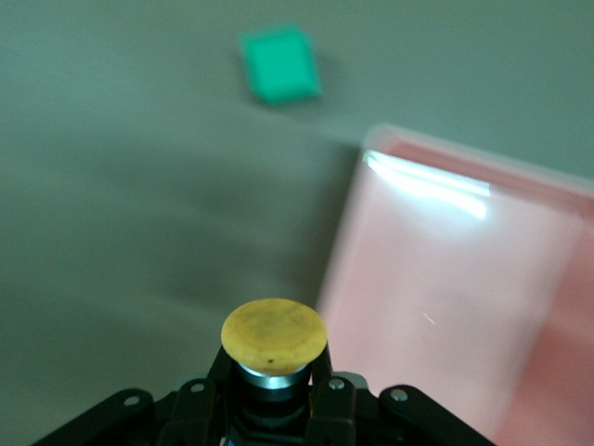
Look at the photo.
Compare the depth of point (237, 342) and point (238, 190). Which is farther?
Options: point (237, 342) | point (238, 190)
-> point (238, 190)
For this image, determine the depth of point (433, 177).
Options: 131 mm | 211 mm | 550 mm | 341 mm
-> 341 mm
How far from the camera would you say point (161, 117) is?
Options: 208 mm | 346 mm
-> 346 mm
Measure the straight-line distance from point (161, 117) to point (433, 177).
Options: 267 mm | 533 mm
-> 267 mm
